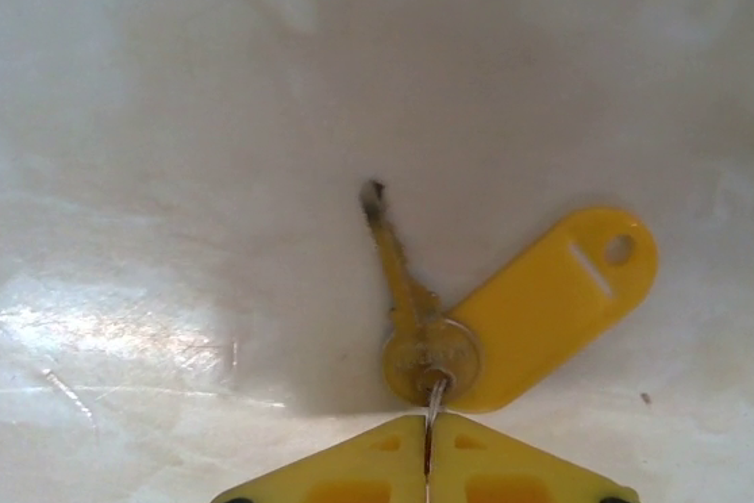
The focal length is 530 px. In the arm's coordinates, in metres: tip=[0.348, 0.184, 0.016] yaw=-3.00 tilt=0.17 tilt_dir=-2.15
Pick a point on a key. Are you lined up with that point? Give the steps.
Key: at (430, 348)
Spot straight below the gripper: (424, 414)
Offset right in the picture ≈ 0.002 m
Offset up in the picture ≈ 0.014 m
Picture right, in the arm's axes = (cos(yaw), sin(yaw)) = (cos(-3.00), sin(-3.00)) = (-0.990, -0.141)
Picture up, in the arm's axes = (-sin(yaw), cos(yaw)) = (0.141, -0.990)
Move = offset right · picture right + offset up · picture up = 0.002 · (-0.990, -0.141) + 0.014 · (0.141, -0.990) = (0.000, -0.014) m
Goal = tip + move = (0.348, 0.184) + (0.000, -0.014) = (0.348, 0.170) m
Length of the move = √(0.000² + (-0.014)²) = 0.014 m
Lined up (within 0.02 m)? 0.014 < 0.02, so yes
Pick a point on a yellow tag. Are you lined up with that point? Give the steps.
Yellow tag: at (589, 271)
Spot straight below the gripper: (424, 414)
Offset right in the picture ≈ 0.030 m
Offset up in the picture ≈ 0.027 m
Picture right, in the arm's axes = (cos(yaw), sin(yaw)) = (cos(-3.00), sin(-3.00)) = (-0.990, -0.141)
Picture up, in the arm's axes = (-sin(yaw), cos(yaw)) = (0.141, -0.990)
Move = offset right · picture right + offset up · picture up = 0.030 · (-0.990, -0.141) + 0.027 · (0.141, -0.990) = (-0.026, -0.031) m
Goal = tip + move = (0.348, 0.184) + (-0.026, -0.031) = (0.322, 0.153) m
Length of the move = √((-0.026)² + (-0.031)²) = 0.040 m
Lined up (within 0.02 m)? 0.040 ≥ 0.02, so no
